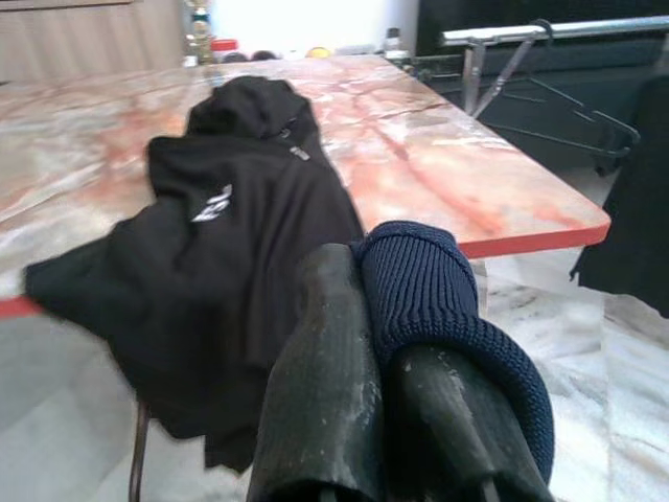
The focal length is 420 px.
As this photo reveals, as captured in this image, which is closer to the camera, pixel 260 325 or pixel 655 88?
pixel 260 325

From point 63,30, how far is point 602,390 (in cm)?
163.7

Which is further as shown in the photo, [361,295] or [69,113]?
[69,113]

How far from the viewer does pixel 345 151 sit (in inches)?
18.20

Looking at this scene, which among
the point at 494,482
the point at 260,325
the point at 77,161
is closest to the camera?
the point at 494,482

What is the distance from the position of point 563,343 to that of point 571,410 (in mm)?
241

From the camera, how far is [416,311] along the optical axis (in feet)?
0.208

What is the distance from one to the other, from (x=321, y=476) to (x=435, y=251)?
43mm

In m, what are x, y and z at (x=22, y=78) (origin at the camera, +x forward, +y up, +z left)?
(0.991, 0.423, 0.741)

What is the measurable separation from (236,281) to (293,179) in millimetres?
108

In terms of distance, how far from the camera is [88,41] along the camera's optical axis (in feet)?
3.359

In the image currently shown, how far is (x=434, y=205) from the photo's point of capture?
339 millimetres

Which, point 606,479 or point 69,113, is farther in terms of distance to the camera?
point 606,479

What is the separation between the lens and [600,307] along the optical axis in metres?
1.337

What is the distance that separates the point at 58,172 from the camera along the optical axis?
45.4cm

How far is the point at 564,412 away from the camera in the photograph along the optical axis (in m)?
1.032

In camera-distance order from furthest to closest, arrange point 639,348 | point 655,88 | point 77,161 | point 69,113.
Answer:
point 639,348
point 655,88
point 69,113
point 77,161

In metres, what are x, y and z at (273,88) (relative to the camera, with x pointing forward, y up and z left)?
(0.481, 0.193, 0.068)

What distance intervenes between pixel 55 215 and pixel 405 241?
0.391 meters

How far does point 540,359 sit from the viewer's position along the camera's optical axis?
1.175 meters

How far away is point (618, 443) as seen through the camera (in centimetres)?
95.5

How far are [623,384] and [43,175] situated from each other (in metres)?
1.336

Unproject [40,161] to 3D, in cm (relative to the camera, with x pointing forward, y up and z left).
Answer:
(48.3, 11.0, 34.1)
